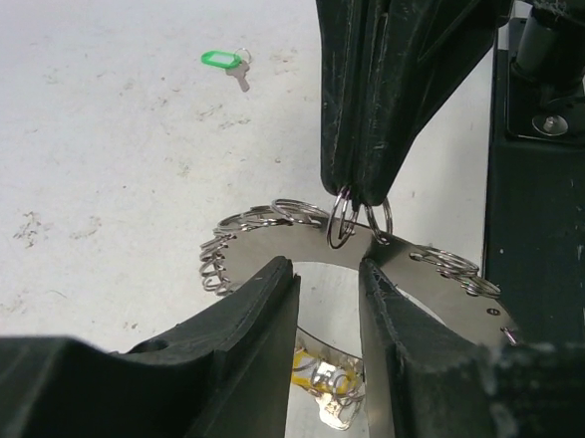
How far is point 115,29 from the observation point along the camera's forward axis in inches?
21.55

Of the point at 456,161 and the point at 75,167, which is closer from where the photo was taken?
the point at 456,161

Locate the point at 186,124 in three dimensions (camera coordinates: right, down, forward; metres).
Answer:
(-0.099, -0.089, 0.421)

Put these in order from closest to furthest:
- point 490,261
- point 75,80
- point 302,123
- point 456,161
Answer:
point 490,261, point 456,161, point 302,123, point 75,80

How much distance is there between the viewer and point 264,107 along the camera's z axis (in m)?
0.425

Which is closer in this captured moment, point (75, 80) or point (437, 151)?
point (437, 151)

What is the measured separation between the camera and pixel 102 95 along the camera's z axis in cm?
46.6

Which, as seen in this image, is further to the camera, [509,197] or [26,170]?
[26,170]

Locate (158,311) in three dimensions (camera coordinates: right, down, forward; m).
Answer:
(-0.090, 0.063, 0.307)

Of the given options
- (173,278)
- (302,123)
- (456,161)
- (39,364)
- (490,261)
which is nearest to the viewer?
(39,364)

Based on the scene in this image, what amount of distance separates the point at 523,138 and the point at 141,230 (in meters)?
0.326

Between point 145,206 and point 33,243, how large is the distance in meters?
0.087

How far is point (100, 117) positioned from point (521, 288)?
408mm

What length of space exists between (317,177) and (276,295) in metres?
0.256

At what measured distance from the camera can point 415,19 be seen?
9.8 centimetres

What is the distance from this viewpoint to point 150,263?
331 mm

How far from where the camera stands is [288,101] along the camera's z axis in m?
0.426

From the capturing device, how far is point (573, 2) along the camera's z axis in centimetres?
30.0

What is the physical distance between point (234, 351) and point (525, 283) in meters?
0.267

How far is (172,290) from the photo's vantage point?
315 mm

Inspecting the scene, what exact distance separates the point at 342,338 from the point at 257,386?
0.644 feet

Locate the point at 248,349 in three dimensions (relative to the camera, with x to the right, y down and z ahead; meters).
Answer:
(-0.008, 0.024, 0.081)

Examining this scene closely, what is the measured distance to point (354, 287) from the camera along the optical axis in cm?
29.6
